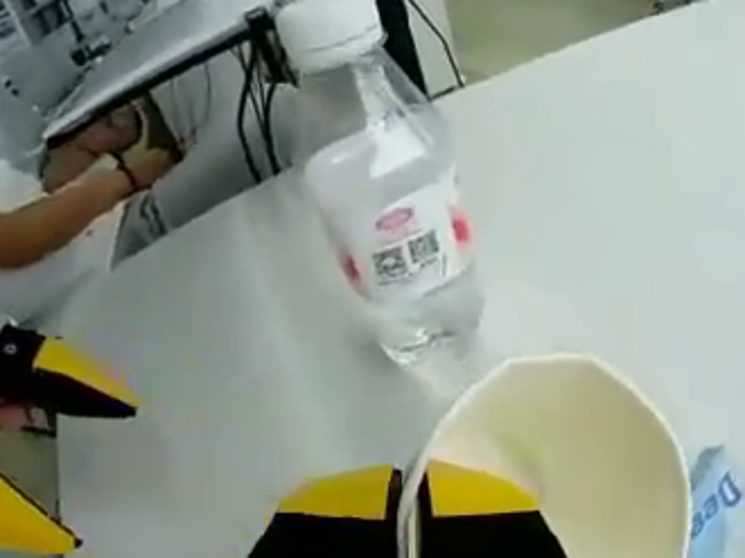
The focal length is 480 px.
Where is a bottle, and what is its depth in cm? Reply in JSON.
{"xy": [375, 150], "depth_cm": 14.7}
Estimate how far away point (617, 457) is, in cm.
11.1
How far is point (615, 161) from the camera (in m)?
0.31
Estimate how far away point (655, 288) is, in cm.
22.8
